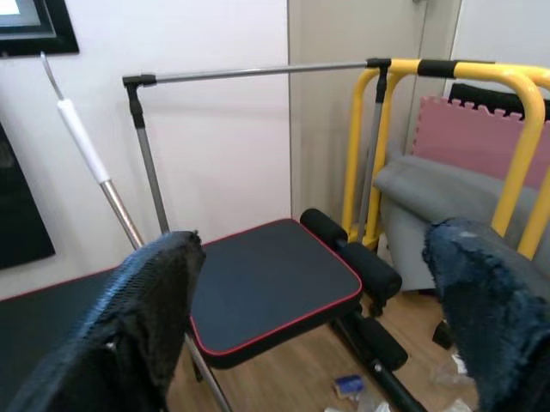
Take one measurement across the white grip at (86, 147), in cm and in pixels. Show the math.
Physical size ≈ 14.4 cm
Edges: (62, 100), (103, 181)
Size in pixels = √((103 - 62)² + (181 - 100)²) = 91 px
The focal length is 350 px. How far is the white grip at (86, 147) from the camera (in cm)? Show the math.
Distance = focal length · physical size / size in pixels = 350 · 14.4 / 91 = 55.4 cm
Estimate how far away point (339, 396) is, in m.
0.901
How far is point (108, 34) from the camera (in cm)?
80.5
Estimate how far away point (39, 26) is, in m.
0.747
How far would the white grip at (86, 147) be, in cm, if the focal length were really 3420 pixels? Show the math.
Distance = focal length · physical size / size in pixels = 3420 · 14.4 / 91 = 541.2 cm
